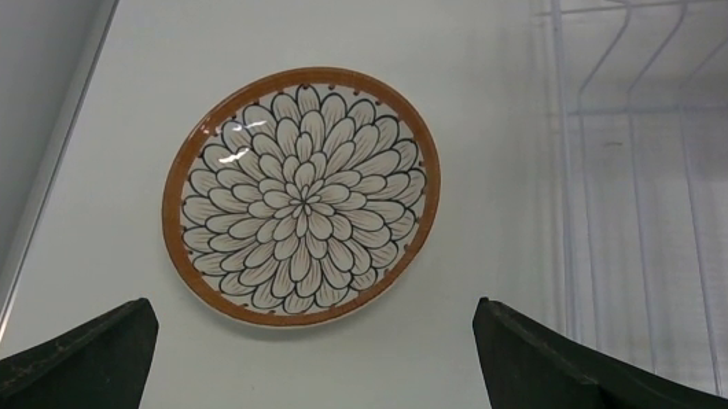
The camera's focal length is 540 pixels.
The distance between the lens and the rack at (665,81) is 38.4 cm.
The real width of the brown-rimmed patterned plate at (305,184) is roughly 20.0 cm.
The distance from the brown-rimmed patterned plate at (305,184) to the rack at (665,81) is 27.1 cm.
